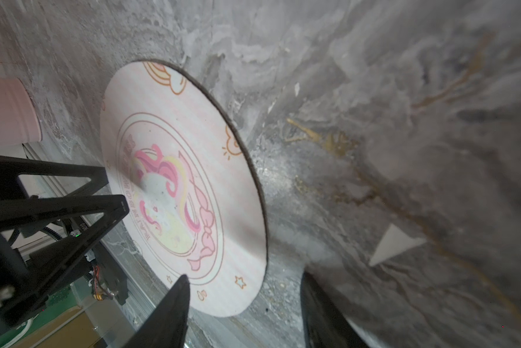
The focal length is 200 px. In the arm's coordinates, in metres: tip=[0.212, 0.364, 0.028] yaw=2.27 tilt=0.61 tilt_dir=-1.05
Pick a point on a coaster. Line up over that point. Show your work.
Coaster: pixel (177, 165)
Going straight down, the gripper lands at: (266, 264)
Gap right in the image: about -0.066 m
Gap up in the image: about 0.041 m
Image right, in the arm's axes = (cos(yaw), sin(yaw)) = (cos(2.27), sin(2.27)) = (-0.644, 0.765)
Image up, in the arm's axes = (-sin(yaw), cos(yaw)) = (-0.765, -0.644)
Move = gap right * image right + gap up * image up = -0.066 * (-0.644, 0.765) + 0.041 * (-0.765, -0.644) = (0.011, -0.077) m
New position = tip + move = (0.212, 0.364) + (0.011, -0.077) = (0.223, 0.287) m
Distance to move = sqrt(0.011^2 + (-0.077)^2) = 0.078 m
Lined up already (within 0.02 m)? 0.078 >= 0.02, so no
